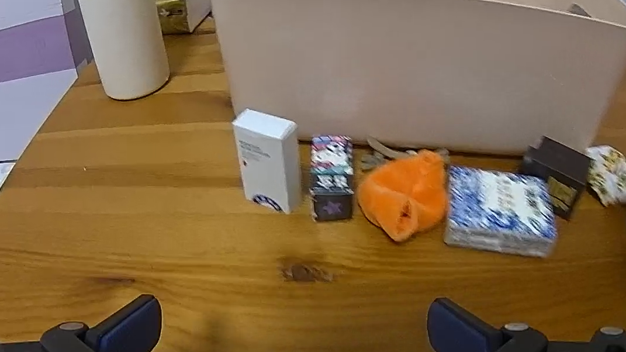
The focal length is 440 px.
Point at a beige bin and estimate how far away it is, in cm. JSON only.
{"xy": [400, 38], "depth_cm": 22.8}
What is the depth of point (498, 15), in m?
0.205
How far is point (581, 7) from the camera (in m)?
0.292
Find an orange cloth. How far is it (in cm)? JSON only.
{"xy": [404, 196], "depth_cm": 23.5}
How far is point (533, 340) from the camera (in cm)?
8.6
